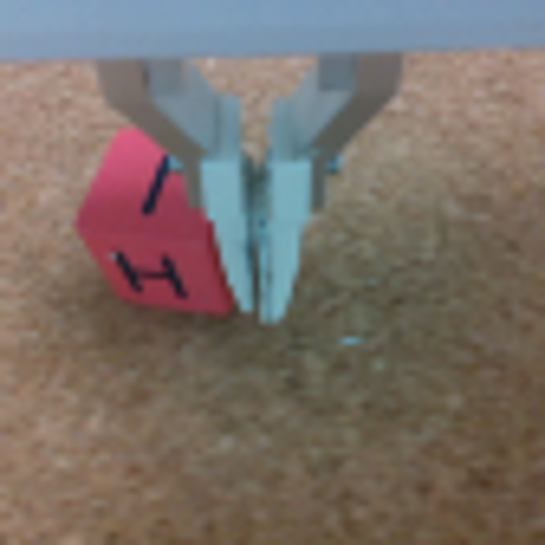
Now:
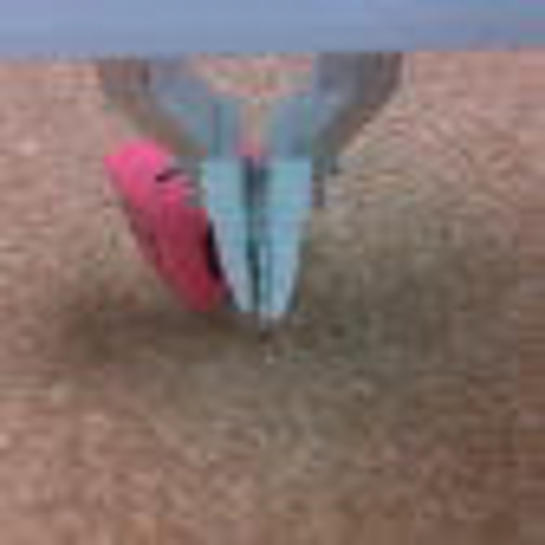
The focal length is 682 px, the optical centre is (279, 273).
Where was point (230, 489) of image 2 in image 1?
out of view
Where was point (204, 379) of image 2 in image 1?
out of view
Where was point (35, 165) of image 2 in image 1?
out of view
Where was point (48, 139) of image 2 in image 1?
out of view
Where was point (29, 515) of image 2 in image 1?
out of view
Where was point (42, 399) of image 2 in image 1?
out of view
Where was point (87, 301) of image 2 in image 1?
out of view
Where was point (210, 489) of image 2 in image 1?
out of view
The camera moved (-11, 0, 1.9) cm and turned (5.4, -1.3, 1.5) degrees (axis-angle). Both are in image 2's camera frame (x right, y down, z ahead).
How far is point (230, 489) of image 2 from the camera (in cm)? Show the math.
In image 1: out of view, so can't triangulate
Depth ≈ 16.8 cm
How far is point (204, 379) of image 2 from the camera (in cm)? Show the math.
In image 1: out of view, so can't triangulate
Depth ≈ 18.8 cm
